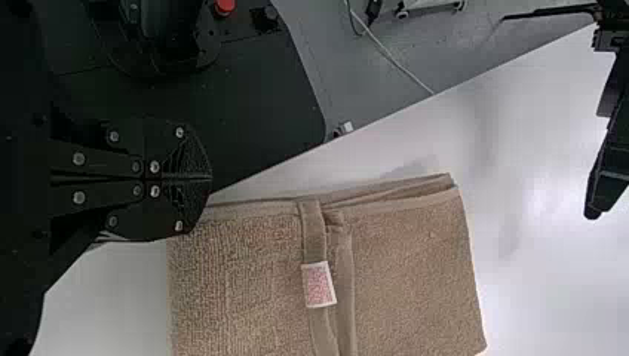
Of the spot at (71,51) and the spot at (586,321), the camera is farther from the spot at (71,51).
Between the spot at (606,267) and the spot at (586,321), the distance is 10.3 cm.
Of the spot at (606,267) and the spot at (297,324), the one farther from the camera is the spot at (606,267).
Measured from the camera, the spot at (236,224) is 21.1 cm away.
The camera sees the spot at (554,153) at a depth of 46.0 cm.
In camera coordinates, the spot at (491,236) has a depth of 37.5 cm.
